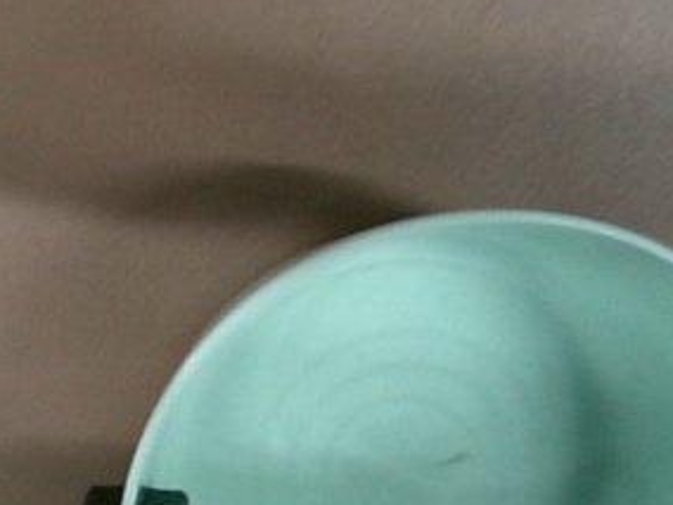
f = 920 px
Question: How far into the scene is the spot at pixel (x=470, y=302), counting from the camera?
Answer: Estimated at 0.185 metres.

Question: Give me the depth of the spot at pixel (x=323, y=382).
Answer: The spot at pixel (x=323, y=382) sits about 0.185 metres away.

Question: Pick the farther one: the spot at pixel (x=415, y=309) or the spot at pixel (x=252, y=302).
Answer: It's the spot at pixel (x=415, y=309).

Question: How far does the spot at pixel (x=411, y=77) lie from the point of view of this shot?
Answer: Close to 0.173 metres.

